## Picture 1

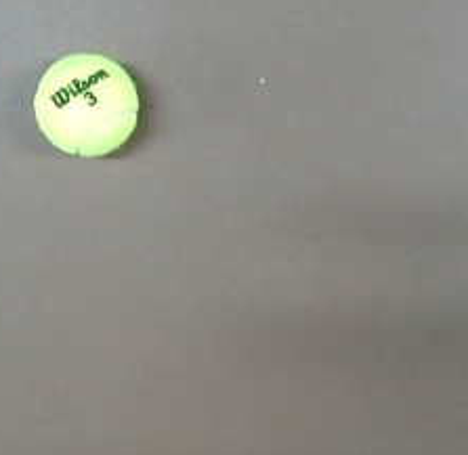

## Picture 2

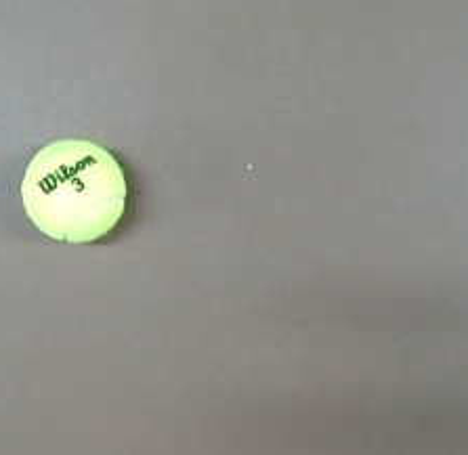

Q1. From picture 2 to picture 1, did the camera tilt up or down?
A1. down

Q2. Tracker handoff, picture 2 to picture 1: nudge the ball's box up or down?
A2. up

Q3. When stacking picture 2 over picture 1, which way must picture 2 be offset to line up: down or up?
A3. up

